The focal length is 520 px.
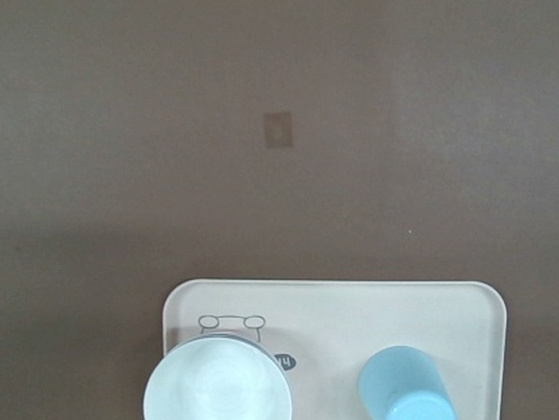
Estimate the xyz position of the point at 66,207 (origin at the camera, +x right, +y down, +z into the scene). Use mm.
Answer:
(-184, -1, 456)

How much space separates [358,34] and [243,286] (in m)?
0.236

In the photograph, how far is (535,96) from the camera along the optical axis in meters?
0.451

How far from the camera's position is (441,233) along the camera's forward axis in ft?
1.505

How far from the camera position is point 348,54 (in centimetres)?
44.8

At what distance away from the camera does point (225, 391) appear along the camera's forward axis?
449mm

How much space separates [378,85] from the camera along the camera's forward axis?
0.450 metres

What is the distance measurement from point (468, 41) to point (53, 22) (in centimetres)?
34.8

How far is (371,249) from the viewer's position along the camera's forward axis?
45.9 centimetres

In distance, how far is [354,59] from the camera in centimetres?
44.9

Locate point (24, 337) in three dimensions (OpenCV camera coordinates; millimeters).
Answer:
(-228, 114, 463)

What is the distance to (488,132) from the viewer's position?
0.453m

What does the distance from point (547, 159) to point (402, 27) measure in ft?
0.562

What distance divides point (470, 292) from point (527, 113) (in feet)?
0.537

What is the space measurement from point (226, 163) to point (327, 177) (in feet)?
0.288

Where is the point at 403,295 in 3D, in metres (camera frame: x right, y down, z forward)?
(0.112, 0.077, 0.461)

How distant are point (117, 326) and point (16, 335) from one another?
3.57 inches

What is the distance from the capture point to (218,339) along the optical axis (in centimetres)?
41.3
